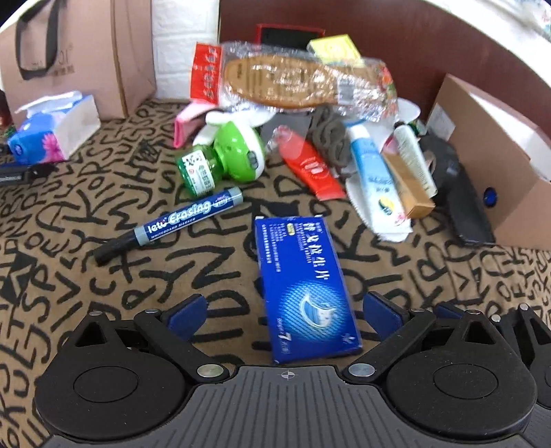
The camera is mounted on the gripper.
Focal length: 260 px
(1) How far apart are the white brick wall at (186, 45) and the surface at (157, 305) in real space, point to point?
Solution: about 413 mm
(2) Out of the surface at (141, 117) and the surface at (495, 293), which one is the farther away?
Solution: the surface at (141, 117)
